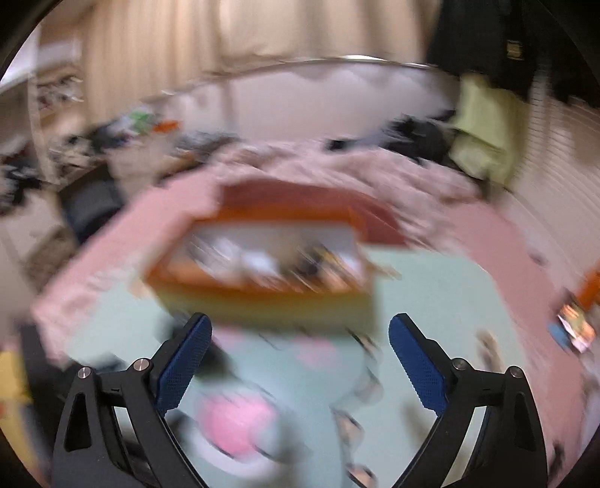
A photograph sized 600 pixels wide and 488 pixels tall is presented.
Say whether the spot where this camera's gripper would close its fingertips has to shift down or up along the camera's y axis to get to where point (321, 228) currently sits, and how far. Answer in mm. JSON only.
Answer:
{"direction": "up", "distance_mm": 68}

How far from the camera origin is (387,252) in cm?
30.4

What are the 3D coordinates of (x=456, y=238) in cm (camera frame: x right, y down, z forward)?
(33.9, -3.1, 41.4)

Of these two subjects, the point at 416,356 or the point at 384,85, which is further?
the point at 384,85

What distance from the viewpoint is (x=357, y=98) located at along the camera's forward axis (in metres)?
1.01

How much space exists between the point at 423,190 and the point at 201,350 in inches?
20.72

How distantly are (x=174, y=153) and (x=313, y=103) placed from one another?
89.2 cm

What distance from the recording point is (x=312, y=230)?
11.55 inches

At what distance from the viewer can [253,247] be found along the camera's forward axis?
0.31 m

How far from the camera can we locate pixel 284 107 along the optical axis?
3.656 ft

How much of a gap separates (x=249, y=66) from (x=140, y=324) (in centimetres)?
136.2

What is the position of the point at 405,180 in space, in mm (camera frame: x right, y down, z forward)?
(232, -157, 447)

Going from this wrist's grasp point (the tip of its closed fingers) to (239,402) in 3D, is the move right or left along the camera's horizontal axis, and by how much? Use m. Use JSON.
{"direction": "left", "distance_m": 0.052}

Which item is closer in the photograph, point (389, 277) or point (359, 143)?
point (389, 277)

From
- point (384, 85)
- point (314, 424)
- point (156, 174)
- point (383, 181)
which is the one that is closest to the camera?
point (314, 424)

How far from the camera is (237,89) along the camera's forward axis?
1.07 m

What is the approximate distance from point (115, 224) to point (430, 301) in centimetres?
123.5

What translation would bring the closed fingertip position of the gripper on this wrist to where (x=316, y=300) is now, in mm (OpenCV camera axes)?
(15, 5, 69)

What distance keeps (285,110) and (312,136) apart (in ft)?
0.70

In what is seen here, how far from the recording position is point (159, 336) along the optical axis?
0.22 meters

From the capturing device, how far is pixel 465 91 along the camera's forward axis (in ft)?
1.73

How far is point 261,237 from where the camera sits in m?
0.30

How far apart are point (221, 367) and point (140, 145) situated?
1.40m

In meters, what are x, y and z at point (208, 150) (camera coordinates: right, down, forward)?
(-0.537, -0.608, 1.205)

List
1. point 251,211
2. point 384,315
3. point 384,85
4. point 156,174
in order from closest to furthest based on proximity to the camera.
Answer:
point 384,315
point 251,211
point 384,85
point 156,174

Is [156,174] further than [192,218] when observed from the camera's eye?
Yes

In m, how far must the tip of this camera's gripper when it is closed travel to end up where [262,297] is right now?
0.08
